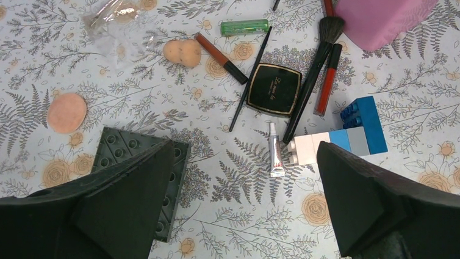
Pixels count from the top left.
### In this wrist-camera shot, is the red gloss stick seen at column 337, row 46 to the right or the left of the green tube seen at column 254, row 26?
right

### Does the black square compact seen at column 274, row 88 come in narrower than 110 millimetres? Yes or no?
Yes

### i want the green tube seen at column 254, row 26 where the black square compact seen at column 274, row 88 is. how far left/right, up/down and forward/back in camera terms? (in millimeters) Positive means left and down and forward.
-25, +91, -26

